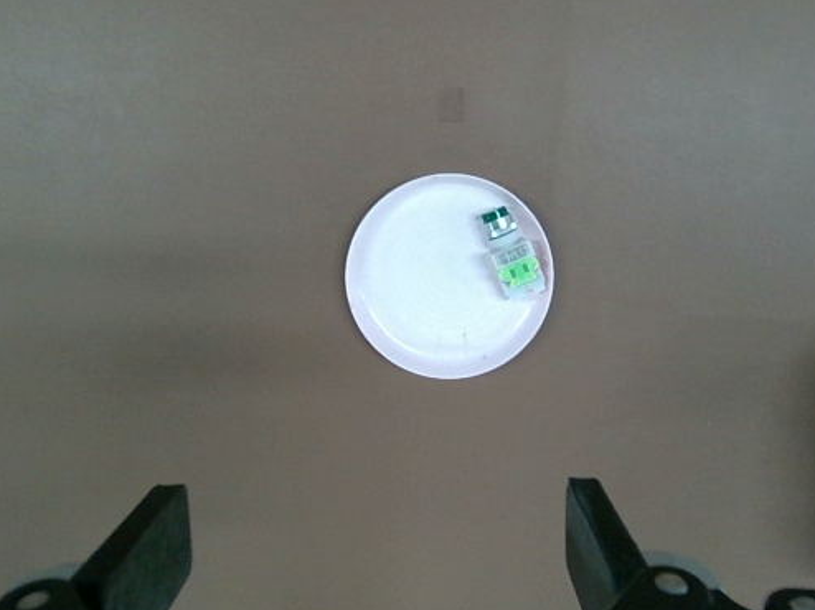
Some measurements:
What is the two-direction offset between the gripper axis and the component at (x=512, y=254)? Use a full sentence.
Lining the jaws up with the component at (x=512, y=254) requires a translation of 3.4 in to the right and 1.0 in up.
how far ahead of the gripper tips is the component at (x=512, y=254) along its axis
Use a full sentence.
Ignoring sideways offset, the component at (x=512, y=254) is ahead of the fingertips along the tool axis by 15.4 in.
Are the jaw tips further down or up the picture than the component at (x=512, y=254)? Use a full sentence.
In the picture, the jaw tips appear further down.
